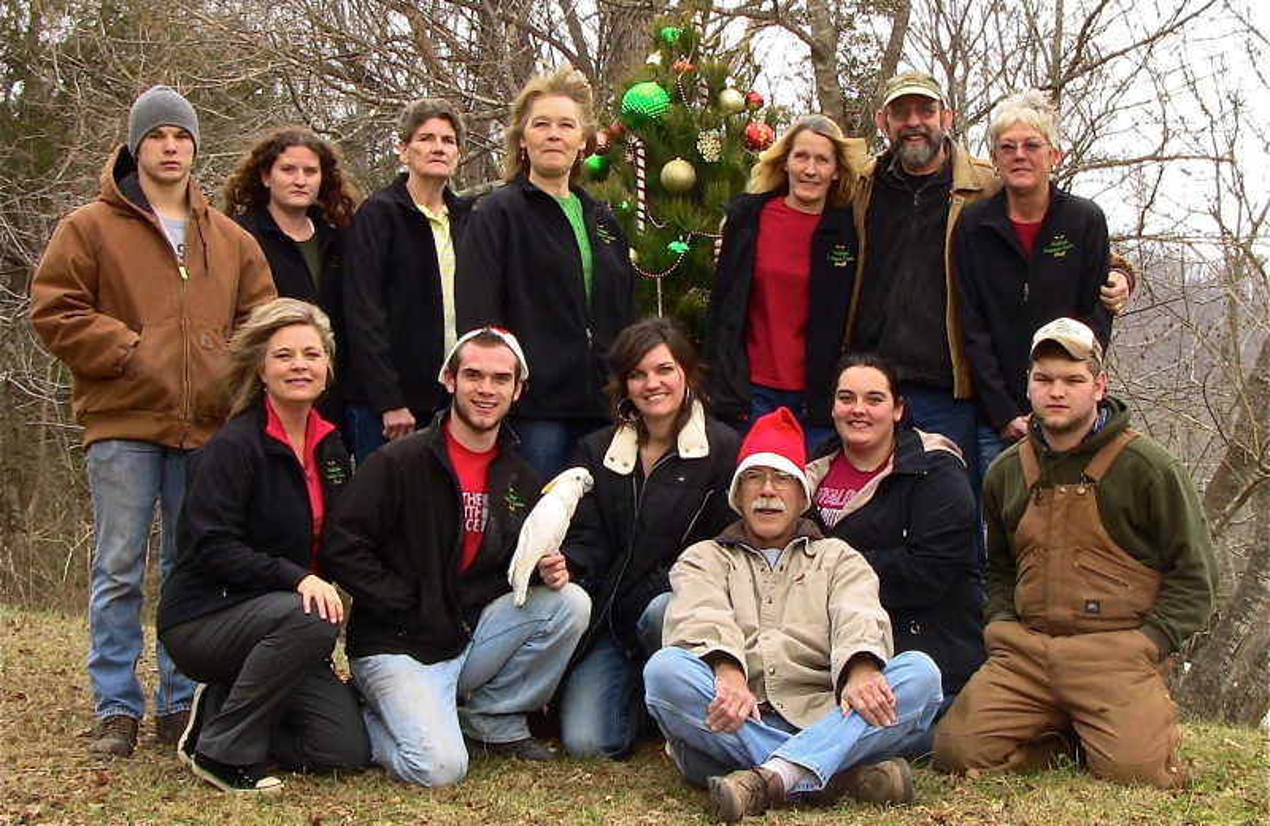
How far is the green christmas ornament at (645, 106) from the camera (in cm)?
645.7
